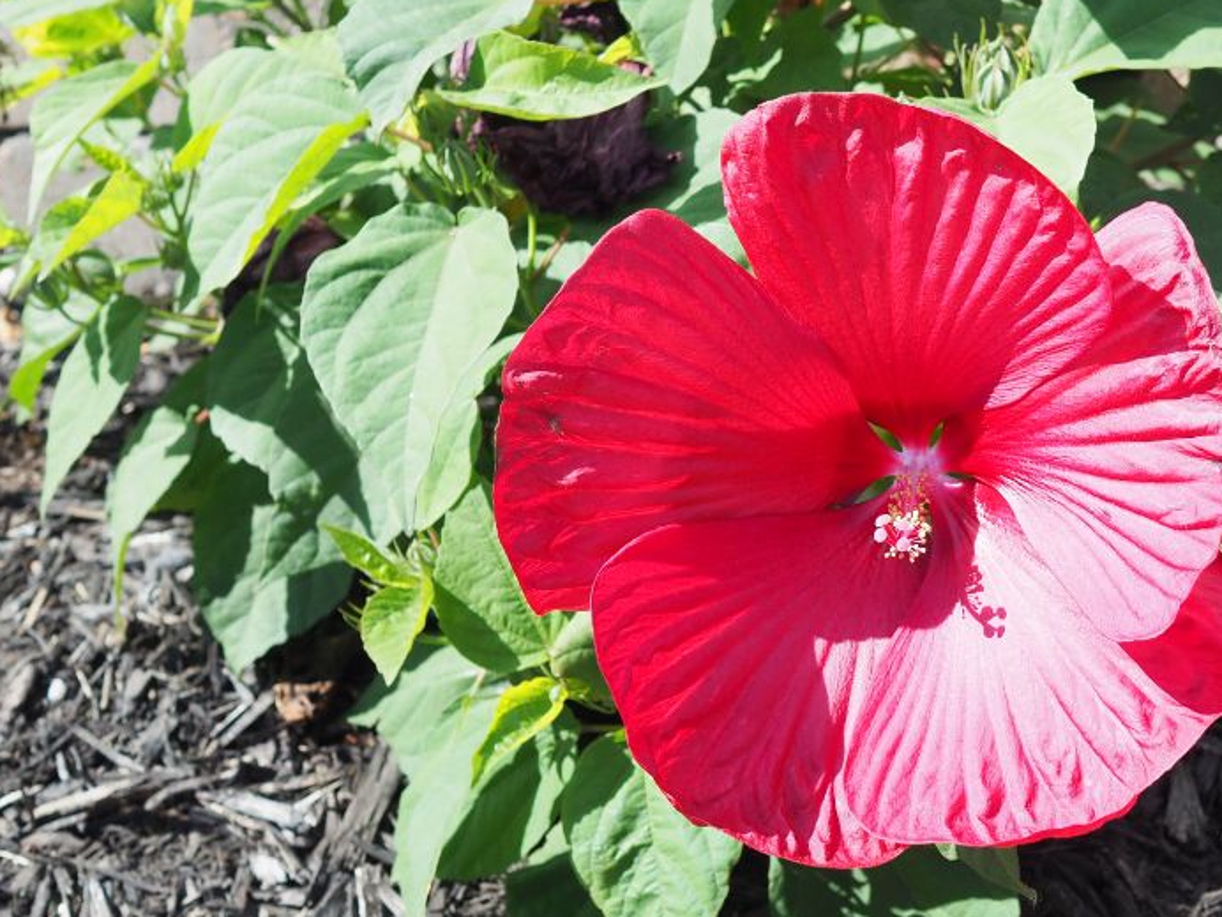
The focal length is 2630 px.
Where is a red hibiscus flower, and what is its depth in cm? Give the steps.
Position in the image: (889, 488)
Endpoints: (629, 221), (1162, 769)
Apparent size = sqrt((1162 - 629)**2 + (769 - 221)**2) = 764 px
Actual size ~ 23.7 cm
Depth = focal length * actual size / apparent size = 2630 * 23.7 / 764 = 81.6 cm
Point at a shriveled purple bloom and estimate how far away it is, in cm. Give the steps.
Position in the image: (581, 158)
Endpoints: (481, 140), (682, 158)
Apparent size = sqrt((682 - 481)**2 + (158 - 140)**2) = 202 px
Actual size ~ 7.4 cm
Depth = focal length * actual size / apparent size = 2630 * 7.4 / 202 = 96.3 cm
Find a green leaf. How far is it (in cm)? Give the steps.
Position in the image: (408, 345)
Endpoints: (387, 530), (421, 204)
Apparent size = sqrt((421 - 387)**2 + (530 - 204)**2) = 328 px
Actual size ~ 11.5 cm
Depth = focal length * actual size / apparent size = 2630 * 11.5 / 328 = 92.2 cm
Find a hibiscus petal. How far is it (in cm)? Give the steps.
Position in the image: (1129, 437)
Endpoints: (1099, 624), (1166, 209)
Apparent size = sqrt((1166 - 1099)**2 + (624 - 209)**2) = 420 px
Actual size ~ 12.7 cm
Depth = focal length * actual size / apparent size = 2630 * 12.7 / 420 = 79.5 cm
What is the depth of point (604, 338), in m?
0.80
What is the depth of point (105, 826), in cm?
110.8
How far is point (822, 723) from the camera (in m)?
0.82
